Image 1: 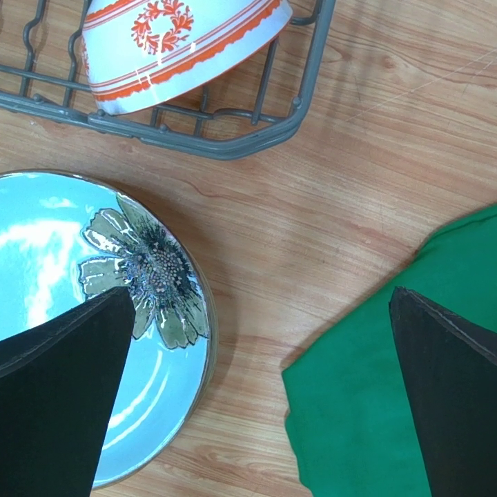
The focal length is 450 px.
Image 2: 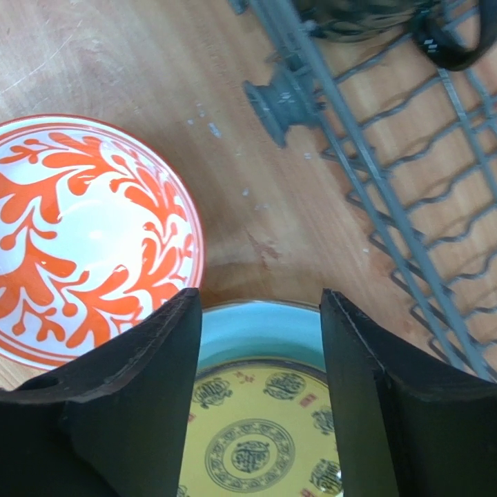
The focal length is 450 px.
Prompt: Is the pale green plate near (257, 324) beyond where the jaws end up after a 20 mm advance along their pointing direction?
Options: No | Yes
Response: Yes

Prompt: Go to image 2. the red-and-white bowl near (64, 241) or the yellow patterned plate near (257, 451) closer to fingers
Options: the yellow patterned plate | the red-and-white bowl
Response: the red-and-white bowl

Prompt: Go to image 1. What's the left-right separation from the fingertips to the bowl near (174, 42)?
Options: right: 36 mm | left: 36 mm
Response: left: 36 mm

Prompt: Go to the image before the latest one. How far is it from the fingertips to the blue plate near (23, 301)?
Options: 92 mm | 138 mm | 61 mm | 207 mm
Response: 207 mm

